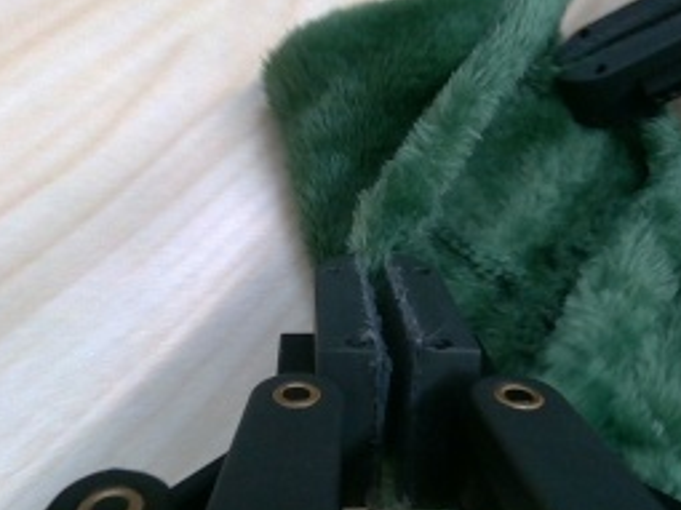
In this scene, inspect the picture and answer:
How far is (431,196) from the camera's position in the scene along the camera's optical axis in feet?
0.365

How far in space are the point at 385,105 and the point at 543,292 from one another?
2.30 inches

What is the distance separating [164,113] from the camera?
6.13 inches

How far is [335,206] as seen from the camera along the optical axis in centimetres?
13.6

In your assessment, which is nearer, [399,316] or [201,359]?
[399,316]

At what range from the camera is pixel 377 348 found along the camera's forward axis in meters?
0.081

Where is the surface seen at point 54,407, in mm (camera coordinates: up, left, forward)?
(-31, 59, 116)

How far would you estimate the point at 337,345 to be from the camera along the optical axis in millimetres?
79

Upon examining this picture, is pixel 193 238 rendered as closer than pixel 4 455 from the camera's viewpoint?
No

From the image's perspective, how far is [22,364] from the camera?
4.69 inches

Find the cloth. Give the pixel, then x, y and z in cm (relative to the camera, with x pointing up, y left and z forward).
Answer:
(610, 255), at (0.0, -5.8, 12.8)

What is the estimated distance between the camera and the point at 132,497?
0.059m

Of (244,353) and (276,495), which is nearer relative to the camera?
(276,495)

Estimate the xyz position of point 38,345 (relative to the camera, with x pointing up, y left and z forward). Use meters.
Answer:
(-0.020, 0.065, 0.121)

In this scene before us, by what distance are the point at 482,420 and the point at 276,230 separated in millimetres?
86

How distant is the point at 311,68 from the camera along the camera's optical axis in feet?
0.483

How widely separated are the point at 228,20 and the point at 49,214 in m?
0.082

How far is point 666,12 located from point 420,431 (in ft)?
0.460
